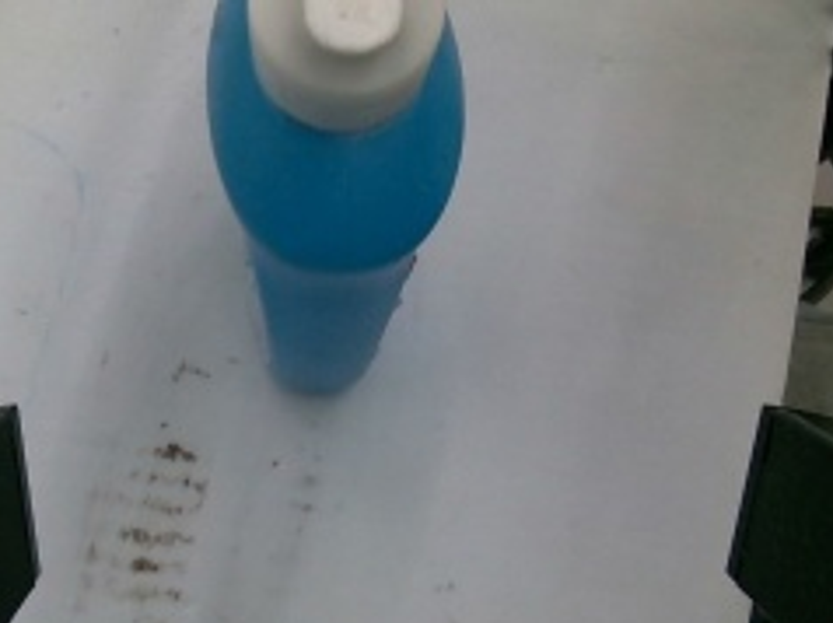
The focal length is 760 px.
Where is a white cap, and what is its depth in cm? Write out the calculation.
Position in the image: (344, 50)
Edge pixels: (257, 66), (428, 66)
Span in the image = 428 - 257 = 171 px
Real span ≈ 2.8 cm
Depth = focal length * real span / span in the image = 760 * 2.8 / 171 = 12.4 cm
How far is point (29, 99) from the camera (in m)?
0.318
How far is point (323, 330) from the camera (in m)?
0.207
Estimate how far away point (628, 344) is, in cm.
31.4
